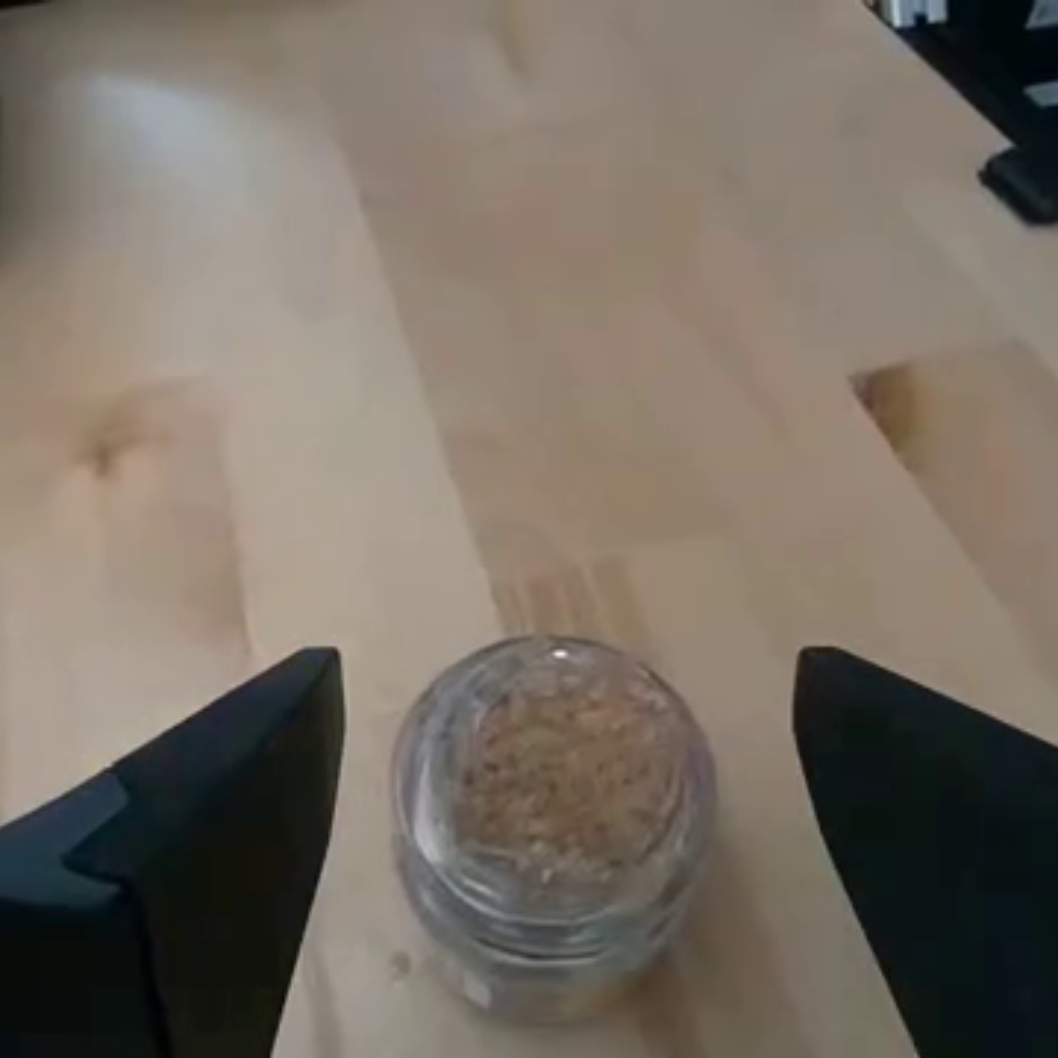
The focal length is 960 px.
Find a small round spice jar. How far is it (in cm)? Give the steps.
Position in the image: (556, 768)
Edges: (398, 828), (709, 828)
Apparent size = 709 - 398 = 311 px
Actual size ≈ 3.5 cm
Depth = focal length × actual size / apparent size = 960 × 3.5 / 311 = 10.8 cm
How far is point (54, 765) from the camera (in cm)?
17.0
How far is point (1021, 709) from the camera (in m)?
0.171
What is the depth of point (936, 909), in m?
0.079
